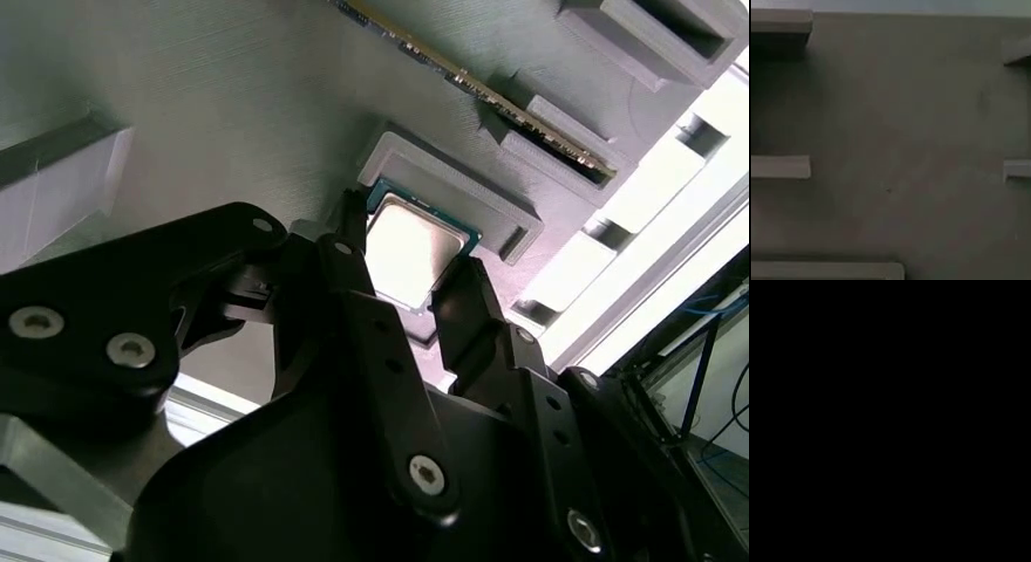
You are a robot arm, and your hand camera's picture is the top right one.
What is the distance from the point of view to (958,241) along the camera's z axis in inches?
6.85

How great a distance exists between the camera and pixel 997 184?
177mm

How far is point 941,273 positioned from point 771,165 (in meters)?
0.071

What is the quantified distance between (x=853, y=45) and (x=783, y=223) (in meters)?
0.056

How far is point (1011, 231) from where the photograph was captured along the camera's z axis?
0.583 feet

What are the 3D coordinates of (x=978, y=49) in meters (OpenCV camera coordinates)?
(0.025, -0.027, 0.177)

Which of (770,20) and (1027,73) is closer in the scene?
(770,20)

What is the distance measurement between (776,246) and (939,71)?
7.1cm

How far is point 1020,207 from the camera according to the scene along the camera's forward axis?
17.9cm

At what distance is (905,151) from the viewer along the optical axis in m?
0.171

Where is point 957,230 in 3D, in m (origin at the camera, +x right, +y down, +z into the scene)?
(0.019, 0.026, 0.174)

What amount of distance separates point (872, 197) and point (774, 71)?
0.047 metres

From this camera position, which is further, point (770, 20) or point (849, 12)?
point (849, 12)

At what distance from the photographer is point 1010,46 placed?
174 mm

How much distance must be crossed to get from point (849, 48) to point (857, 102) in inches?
0.64

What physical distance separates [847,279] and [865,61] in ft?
0.206

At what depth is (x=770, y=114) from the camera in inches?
6.40

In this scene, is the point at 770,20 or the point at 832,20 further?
the point at 832,20

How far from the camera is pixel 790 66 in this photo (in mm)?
164

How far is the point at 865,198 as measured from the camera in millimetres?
168

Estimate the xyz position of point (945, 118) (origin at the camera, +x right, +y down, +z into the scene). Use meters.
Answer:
(0.015, -0.006, 0.174)
